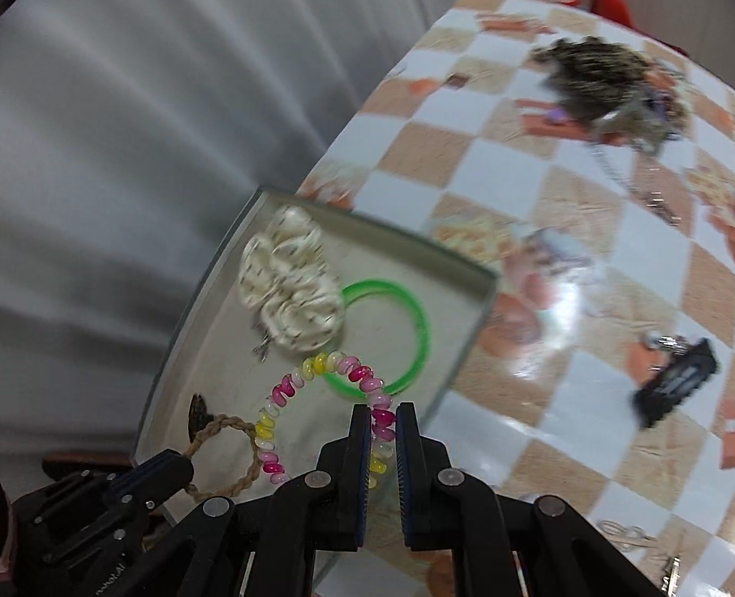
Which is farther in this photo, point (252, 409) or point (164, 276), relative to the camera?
point (164, 276)

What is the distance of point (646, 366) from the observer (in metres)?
0.15

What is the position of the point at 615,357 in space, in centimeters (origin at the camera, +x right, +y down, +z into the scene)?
(15.9, 3.4, 16.5)

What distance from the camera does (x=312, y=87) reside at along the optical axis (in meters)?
0.48

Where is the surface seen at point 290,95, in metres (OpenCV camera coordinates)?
(-0.128, -0.338, 0.462)

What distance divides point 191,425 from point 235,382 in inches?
2.22

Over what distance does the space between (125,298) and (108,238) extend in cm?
10.7

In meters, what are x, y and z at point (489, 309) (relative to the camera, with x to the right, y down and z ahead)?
(0.079, 0.006, 0.204)

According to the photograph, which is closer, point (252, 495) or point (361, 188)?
point (252, 495)

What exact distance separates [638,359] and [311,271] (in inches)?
8.75

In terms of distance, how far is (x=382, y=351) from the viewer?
21.5cm

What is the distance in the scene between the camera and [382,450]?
0.13m

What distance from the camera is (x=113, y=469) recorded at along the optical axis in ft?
1.45

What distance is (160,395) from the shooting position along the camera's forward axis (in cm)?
25.4

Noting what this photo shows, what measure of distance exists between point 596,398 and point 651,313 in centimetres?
7.4

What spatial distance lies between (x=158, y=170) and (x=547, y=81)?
502 millimetres

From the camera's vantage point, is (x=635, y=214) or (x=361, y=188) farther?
(x=361, y=188)

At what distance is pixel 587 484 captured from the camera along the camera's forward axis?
14.7 cm

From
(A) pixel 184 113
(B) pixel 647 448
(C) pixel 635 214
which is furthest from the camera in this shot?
(A) pixel 184 113

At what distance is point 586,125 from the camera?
0.22 metres

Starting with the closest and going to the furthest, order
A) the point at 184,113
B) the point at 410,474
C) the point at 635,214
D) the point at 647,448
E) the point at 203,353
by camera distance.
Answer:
the point at 410,474, the point at 647,448, the point at 635,214, the point at 203,353, the point at 184,113

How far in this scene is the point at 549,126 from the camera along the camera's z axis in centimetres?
22.7

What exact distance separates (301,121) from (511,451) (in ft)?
1.83
